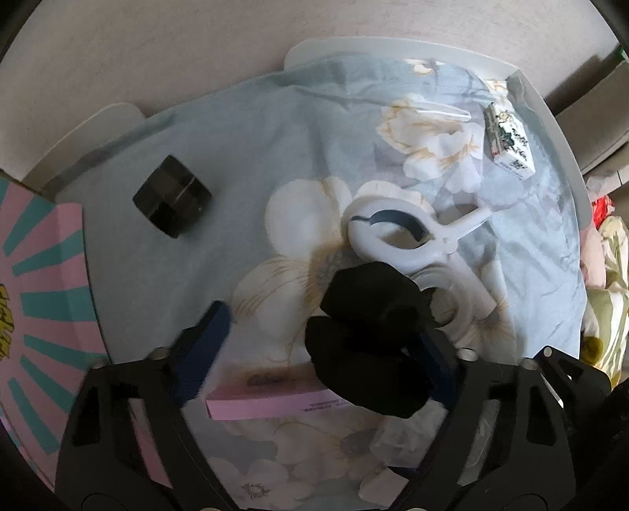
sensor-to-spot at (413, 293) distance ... 10 centimeters
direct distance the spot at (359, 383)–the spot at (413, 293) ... 5 centimeters
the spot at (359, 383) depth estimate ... 9 centimeters
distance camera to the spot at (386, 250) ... 12 centimeters
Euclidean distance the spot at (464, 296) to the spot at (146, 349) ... 22 centimeters
